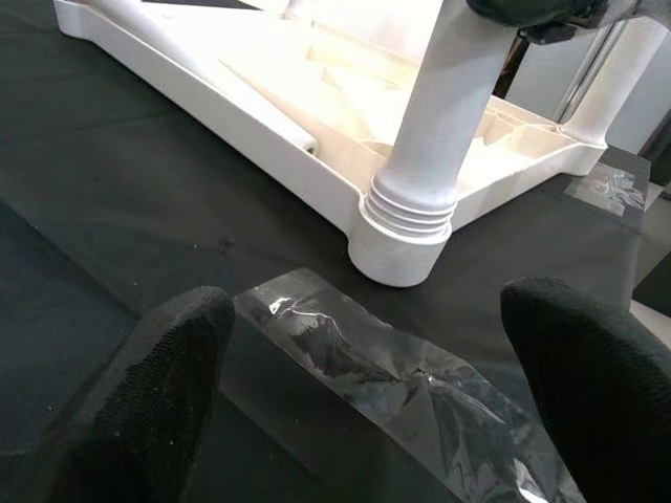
Out of point (x=393, y=230) and point (x=474, y=90), the one further from the camera is point (x=393, y=230).
Seen from the camera, point (x=103, y=93) lies at a depth of 37 cm.
The distance from the camera to point (x=142, y=77) is 40 cm.
